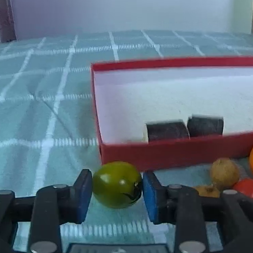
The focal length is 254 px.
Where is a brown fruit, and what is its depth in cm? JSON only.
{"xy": [223, 173], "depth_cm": 17.7}
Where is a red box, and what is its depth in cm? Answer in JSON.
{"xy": [193, 152], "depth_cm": 19.6}
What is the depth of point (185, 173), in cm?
20.3
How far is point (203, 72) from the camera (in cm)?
36.5
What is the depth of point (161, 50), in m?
0.501
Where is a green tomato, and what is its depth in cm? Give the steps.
Pixel: (117, 185)
Edge pixels: (117, 161), (117, 208)
Span in pixels = 208 − 161 = 47 px
Physical span ≈ 2.8 cm
Distance from the camera = focal length × physical span ÷ span in pixels = 254 × 2.8 ÷ 47 = 15.1 cm
